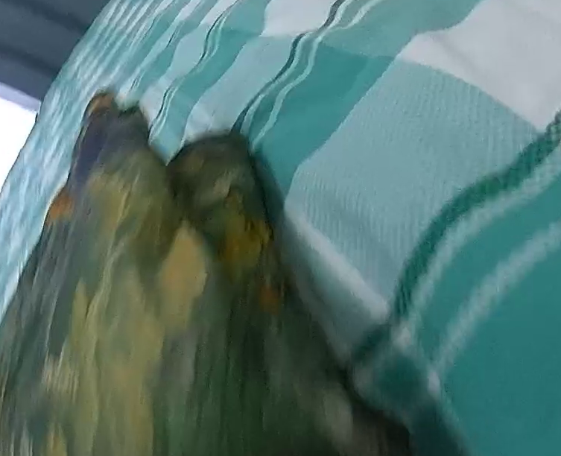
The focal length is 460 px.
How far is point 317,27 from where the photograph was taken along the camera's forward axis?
0.785 ft

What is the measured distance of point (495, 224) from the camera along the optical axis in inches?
4.33

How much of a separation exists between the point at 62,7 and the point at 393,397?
2.42 metres

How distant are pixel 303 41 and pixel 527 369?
0.21m

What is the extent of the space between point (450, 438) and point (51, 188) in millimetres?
715

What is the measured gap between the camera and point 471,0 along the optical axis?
15.3 cm

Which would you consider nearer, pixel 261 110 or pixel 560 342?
pixel 560 342

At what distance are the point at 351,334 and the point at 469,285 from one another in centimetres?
3.9

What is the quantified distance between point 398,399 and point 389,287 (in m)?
0.03

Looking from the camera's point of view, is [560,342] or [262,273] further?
[262,273]

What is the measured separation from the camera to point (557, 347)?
0.09 metres

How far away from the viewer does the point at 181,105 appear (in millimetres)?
354

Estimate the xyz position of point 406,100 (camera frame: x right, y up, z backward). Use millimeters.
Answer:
(45, 47, -156)

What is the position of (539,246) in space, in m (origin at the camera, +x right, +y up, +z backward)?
(0.061, -0.001, -0.097)

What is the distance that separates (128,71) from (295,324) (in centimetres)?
60.2

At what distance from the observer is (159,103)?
1.340ft

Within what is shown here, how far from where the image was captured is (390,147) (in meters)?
0.15

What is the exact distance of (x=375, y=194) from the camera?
14.9 cm

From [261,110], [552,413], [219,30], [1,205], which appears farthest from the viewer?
[1,205]

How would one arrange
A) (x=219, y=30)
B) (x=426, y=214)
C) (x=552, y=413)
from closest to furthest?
(x=552, y=413) → (x=426, y=214) → (x=219, y=30)

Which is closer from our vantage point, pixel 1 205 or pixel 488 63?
pixel 488 63

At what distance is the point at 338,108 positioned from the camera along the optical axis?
18.8 cm

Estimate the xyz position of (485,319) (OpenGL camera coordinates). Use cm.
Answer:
(5.0, -1.9, -10.2)
